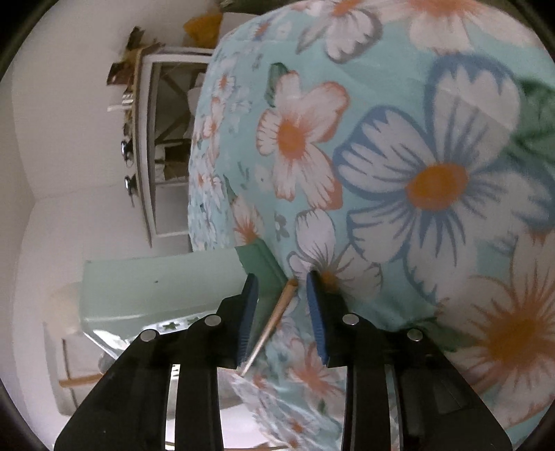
**Tell me which of pixel (276, 176) and the floral table near (416, 139) sits nearer to the lens.**
floral table near (416, 139)

**Estimate the distance between the camera and pixel (119, 321). Give it in meters. Leave out the unit.**
0.092

**Range to pixel (176, 307) (meters)? Leave out the unit.**
0.116

**How far is it from the floral table near (416, 139) over to pixel (324, 403) (meters)? Leave out the unit.**
0.155

